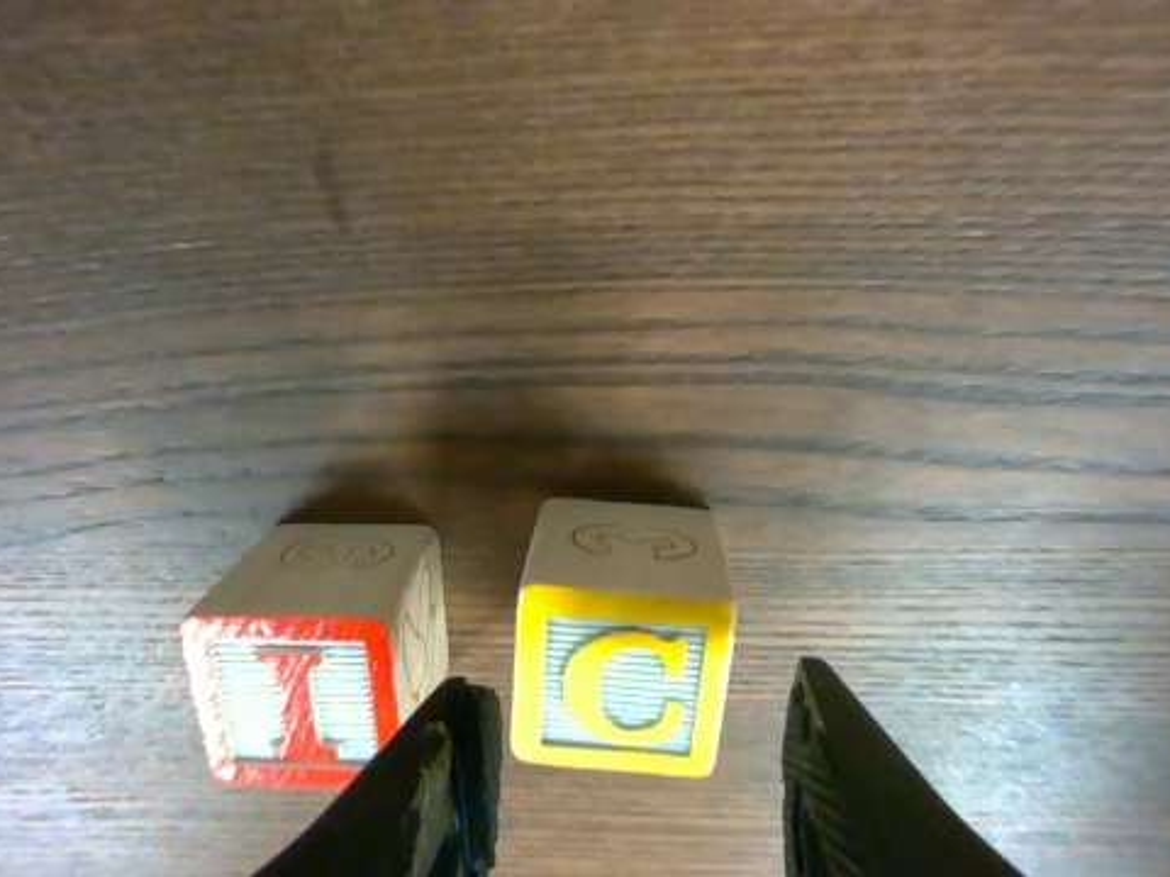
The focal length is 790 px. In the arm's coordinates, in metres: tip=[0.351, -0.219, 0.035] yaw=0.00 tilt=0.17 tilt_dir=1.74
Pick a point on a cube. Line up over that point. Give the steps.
Cube: pixel (625, 632)
Spot straight below the gripper: (610, 652)
Gap right in the image ≈ 0.002 m
Gap up in the image ≈ 0.003 m
Image right, in the arm's axes = (cos(yaw), sin(yaw)) = (cos(0.00), sin(0.00)) = (1.000, 0.000)
Image up, in the arm's axes = (-sin(yaw), cos(yaw)) = (0.000, 1.000)
Move = gap right × image right + gap up × image up = 0.002 × (1.000, 0.000) + 0.003 × (0.000, 1.000) = (0.002, 0.003) m
New position = tip + move = (0.351, -0.219) + (0.002, 0.003) = (0.353, -0.216) m
Distance to move = √(0.002² + 0.003²) = 0.004 m
Lined up before the move (within 0.02 m)? 0.004 < 0.02, so yes
